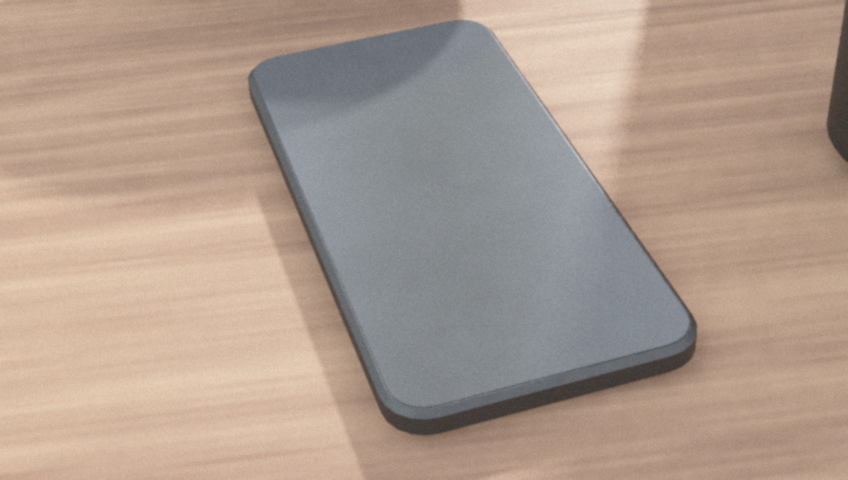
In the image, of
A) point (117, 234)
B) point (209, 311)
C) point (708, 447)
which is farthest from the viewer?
point (117, 234)

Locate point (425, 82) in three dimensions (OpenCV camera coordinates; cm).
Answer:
(0.0, -4.4, 40.7)

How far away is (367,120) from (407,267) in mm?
63

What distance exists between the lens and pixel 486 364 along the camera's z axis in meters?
0.318

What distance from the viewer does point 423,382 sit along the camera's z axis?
0.314 m

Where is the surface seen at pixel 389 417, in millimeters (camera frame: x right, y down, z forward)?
(-7, 38, 313)

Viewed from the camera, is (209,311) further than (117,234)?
No

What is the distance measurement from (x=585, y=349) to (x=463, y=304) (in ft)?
0.102

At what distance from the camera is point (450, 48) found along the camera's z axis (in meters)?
0.420

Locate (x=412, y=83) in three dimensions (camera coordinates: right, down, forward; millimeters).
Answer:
(-3, -44, 407)

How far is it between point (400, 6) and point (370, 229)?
0.403 ft

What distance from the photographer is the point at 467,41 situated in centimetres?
42.3

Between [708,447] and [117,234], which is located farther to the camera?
[117,234]

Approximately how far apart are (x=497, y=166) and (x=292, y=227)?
5.5 centimetres

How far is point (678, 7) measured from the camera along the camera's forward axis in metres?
0.448

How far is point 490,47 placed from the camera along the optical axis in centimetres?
42.0

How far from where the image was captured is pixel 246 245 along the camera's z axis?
367 millimetres

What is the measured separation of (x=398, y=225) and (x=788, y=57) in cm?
14.0

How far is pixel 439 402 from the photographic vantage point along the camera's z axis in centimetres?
31.0

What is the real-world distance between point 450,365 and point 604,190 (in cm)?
7.4

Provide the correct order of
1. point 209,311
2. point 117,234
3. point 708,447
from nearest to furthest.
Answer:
1. point 708,447
2. point 209,311
3. point 117,234

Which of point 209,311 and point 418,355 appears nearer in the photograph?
point 418,355

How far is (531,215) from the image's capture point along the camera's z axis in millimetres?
358
